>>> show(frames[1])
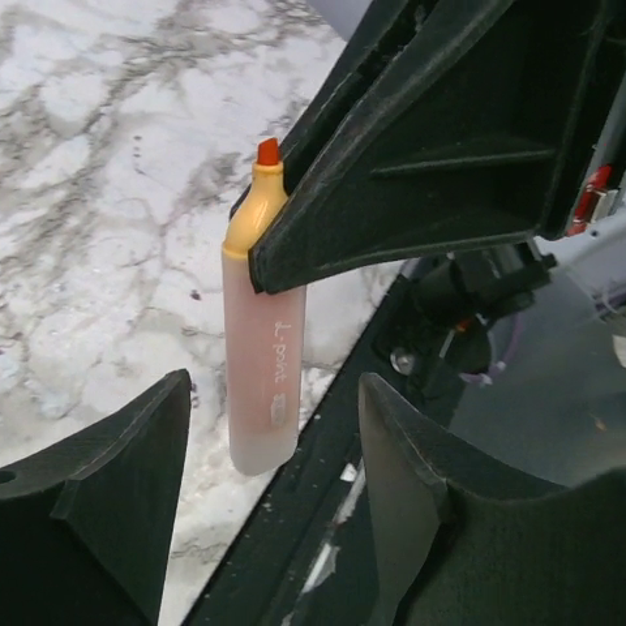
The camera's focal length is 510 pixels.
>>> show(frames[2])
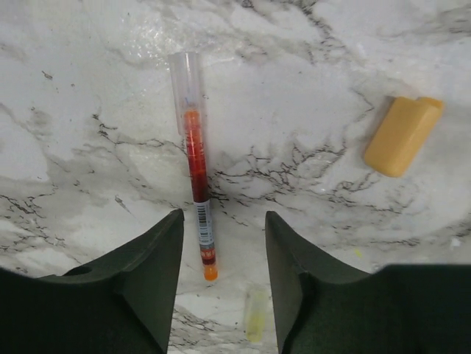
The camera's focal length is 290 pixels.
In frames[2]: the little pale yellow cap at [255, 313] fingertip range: 10 centimetres
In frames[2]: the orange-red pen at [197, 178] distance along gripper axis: 3 centimetres
